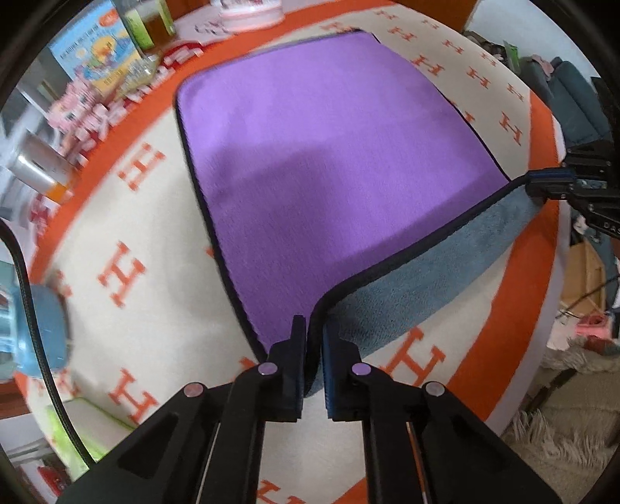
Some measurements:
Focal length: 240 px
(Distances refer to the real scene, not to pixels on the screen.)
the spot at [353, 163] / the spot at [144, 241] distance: 7 in
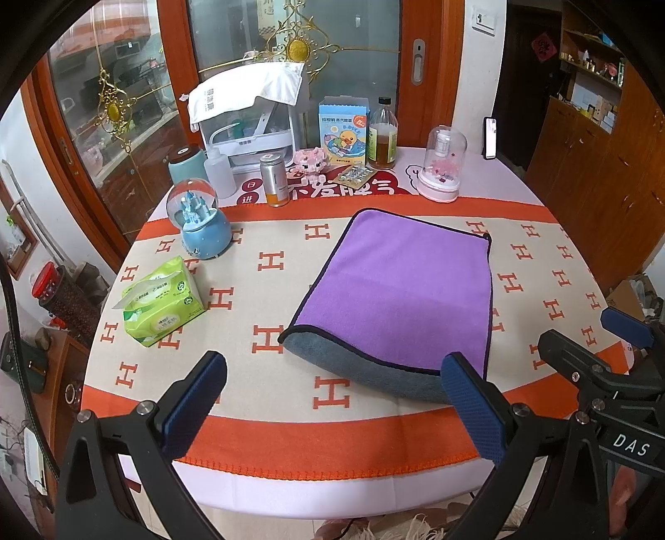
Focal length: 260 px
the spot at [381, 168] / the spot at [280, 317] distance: 19 in
